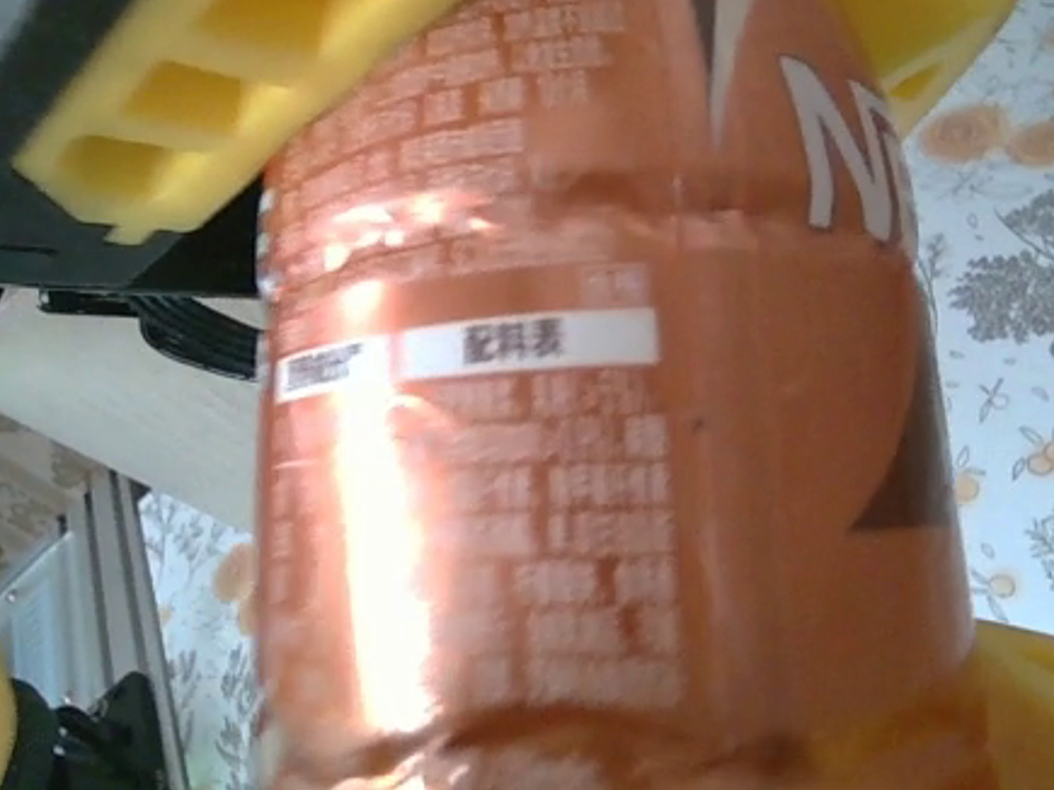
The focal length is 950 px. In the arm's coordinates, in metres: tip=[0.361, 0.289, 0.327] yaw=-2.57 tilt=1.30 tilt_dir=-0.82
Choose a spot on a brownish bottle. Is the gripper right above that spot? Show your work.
Brownish bottle: pixel (619, 619)
Going straight down, the gripper lands: below the image
Error right in the image ≈ 0.029 m
Error up in the image ≈ -0.015 m (measured in the arm's xy plane; from this camera angle, the point appears above the landing spot)
Image right, in the arm's axes = (cos(yaw), sin(yaw)) = (cos(-2.57), sin(-2.57)) = (-0.841, -0.541)
Image up, in the arm's axes = (-sin(yaw), cos(yaw)) = (0.541, -0.841)
Move = error right · image right + error up · image up = 0.029 · (-0.841, -0.541) + (-0.015) · (0.541, -0.841) = (-0.033, -0.003) m
Target = tip + move = (0.361, 0.289) + (-0.033, -0.003) = (0.328, 0.286) m
Distance to move = √((-0.033)² + (-0.003)²) = 0.033 m
Lined up (within 0.02 m)? 0.033 ≥ 0.02, so no
